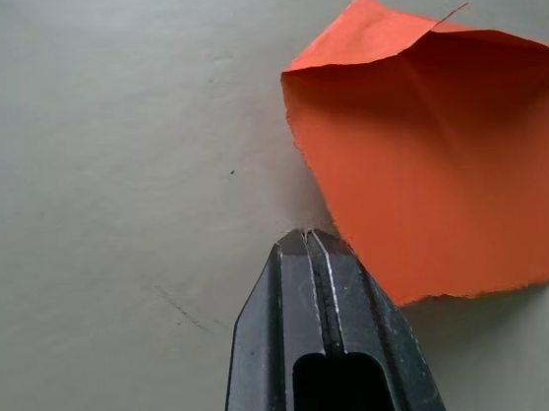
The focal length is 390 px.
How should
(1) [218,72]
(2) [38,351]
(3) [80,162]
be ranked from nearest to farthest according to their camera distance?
(2) [38,351] < (3) [80,162] < (1) [218,72]

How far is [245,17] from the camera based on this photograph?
0.167 metres

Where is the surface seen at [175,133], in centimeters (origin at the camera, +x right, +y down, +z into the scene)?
(-3.2, -2.3, 12.6)

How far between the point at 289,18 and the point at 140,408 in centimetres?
15.6

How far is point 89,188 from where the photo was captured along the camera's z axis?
0.362ft

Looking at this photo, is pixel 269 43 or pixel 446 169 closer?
pixel 446 169

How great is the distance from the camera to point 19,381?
0.269 feet

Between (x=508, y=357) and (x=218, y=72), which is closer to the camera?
(x=508, y=357)

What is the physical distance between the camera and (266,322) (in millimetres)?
62

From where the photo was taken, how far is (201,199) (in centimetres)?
11.4

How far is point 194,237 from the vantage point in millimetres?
106

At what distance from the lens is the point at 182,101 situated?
0.135m

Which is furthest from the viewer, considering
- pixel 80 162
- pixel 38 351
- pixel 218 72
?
pixel 218 72

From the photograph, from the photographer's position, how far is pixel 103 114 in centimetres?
12.7

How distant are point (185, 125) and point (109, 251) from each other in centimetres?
5.0

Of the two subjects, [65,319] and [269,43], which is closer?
[65,319]

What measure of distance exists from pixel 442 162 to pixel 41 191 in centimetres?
12.0

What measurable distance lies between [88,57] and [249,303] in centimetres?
12.0

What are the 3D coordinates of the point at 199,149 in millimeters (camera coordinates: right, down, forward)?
(-24, -18, 124)

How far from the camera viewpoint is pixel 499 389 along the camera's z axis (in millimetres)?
91

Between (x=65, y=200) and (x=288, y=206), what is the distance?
2.46 inches

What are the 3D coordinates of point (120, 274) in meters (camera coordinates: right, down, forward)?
(-0.039, 0.018, 0.098)

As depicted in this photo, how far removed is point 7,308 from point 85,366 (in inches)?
0.93
